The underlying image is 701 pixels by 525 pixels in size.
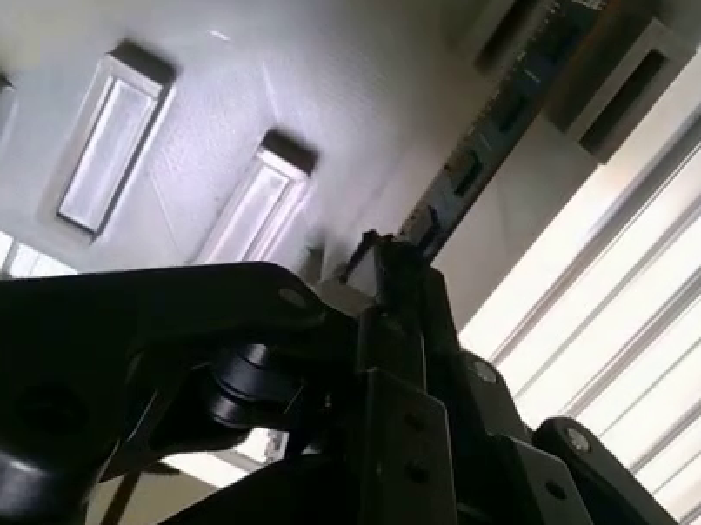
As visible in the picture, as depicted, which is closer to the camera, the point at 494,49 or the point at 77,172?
the point at 494,49

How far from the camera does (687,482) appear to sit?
27.0 centimetres

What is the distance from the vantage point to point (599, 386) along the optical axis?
25.2cm

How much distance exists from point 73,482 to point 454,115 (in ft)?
0.53

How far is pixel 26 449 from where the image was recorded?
0.07m

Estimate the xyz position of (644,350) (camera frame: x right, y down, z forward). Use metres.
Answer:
(0.107, 0.032, 0.245)

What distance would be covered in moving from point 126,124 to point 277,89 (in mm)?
45

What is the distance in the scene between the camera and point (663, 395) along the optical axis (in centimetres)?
25.3

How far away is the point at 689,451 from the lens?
0.863ft

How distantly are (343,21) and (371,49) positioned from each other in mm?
11

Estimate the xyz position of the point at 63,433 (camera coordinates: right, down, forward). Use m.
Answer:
(-0.029, 0.017, 0.069)

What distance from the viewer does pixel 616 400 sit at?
0.25 m

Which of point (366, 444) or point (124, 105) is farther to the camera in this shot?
point (124, 105)

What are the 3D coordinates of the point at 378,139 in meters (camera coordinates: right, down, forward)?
(0.009, -0.036, 0.208)

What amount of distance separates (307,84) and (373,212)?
4.4 centimetres

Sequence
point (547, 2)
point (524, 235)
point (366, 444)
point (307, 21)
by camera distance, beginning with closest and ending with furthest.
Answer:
point (366, 444) < point (547, 2) < point (307, 21) < point (524, 235)

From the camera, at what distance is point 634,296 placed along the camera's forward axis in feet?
0.77

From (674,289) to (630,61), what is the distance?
3.65 inches

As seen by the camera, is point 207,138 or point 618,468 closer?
point 618,468

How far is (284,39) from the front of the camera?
19.7 cm

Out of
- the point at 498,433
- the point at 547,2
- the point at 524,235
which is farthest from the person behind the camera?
the point at 524,235

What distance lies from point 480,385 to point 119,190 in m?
0.14

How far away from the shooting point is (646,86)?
17.9 cm
